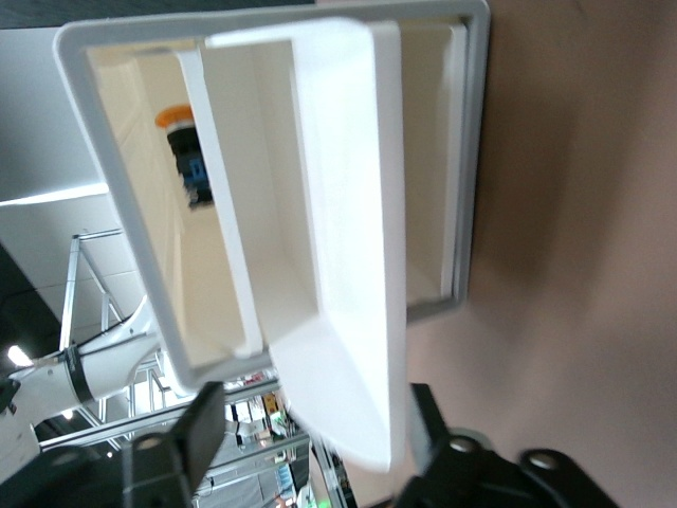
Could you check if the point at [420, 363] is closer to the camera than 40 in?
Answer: Yep.
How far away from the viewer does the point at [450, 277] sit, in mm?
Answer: 419 mm.
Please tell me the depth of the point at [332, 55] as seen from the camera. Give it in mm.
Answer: 207 mm.
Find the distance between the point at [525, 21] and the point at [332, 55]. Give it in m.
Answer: 0.161 m.
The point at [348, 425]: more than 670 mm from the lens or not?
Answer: Nope.
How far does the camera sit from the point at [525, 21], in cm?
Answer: 28.0 cm.
